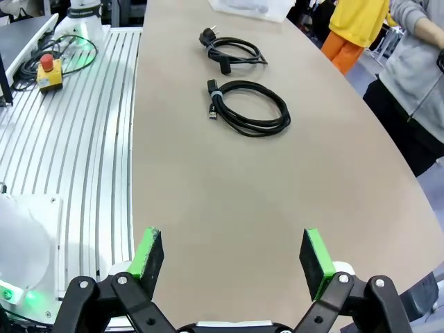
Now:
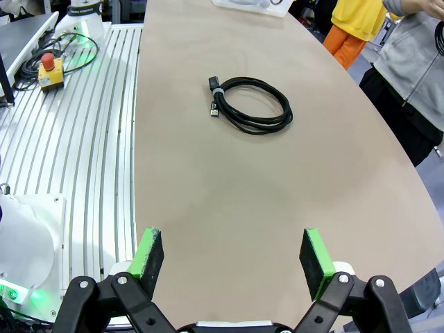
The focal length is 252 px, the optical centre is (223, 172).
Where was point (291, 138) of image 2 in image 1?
[289, 141]
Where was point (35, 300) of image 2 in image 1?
[30, 301]
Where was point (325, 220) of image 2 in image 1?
[323, 222]
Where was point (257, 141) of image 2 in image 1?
[255, 144]
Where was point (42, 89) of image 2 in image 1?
[41, 89]
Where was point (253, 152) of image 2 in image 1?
[251, 154]
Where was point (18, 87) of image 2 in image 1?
[16, 88]
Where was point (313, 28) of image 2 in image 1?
[311, 35]
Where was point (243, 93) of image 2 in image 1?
[241, 96]
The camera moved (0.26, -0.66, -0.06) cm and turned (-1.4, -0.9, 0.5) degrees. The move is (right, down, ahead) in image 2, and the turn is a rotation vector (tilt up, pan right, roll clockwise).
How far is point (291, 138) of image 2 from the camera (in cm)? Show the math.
In image 1: (289, 141)
Lens distortion: small
Corrected for the turn = (289, 141) rotated by (1.4, 0.9, -0.5) degrees = (293, 134)
Disparity in y = 134 - 138 = -4 px, too small to triangulate
Depth by eye ≈ 42.9 cm
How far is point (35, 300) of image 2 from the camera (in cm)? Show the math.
In image 1: (30, 301)
Lens distortion: too large to triangulate
Depth by eye ≈ 29.2 cm
